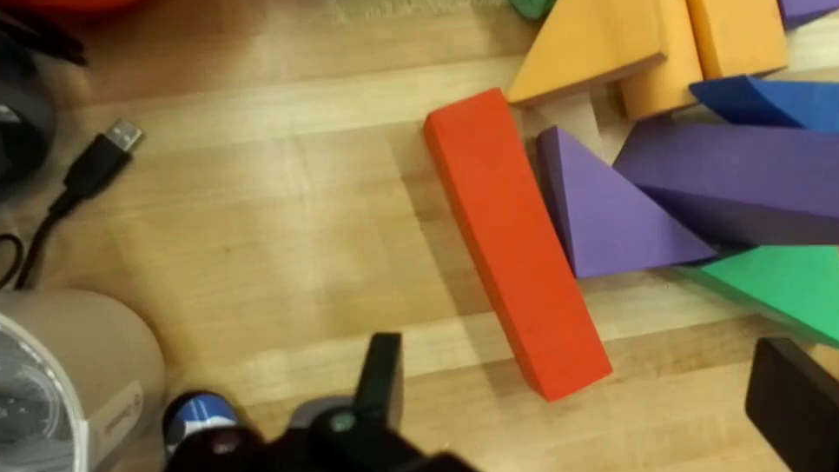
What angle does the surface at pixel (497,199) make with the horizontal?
3 degrees.
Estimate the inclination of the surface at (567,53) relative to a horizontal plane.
33 degrees.
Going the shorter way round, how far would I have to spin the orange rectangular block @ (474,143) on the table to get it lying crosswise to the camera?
67 degrees.
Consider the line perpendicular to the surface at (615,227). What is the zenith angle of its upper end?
2 degrees.
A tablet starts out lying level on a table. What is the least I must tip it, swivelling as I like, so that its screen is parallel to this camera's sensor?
5 degrees.
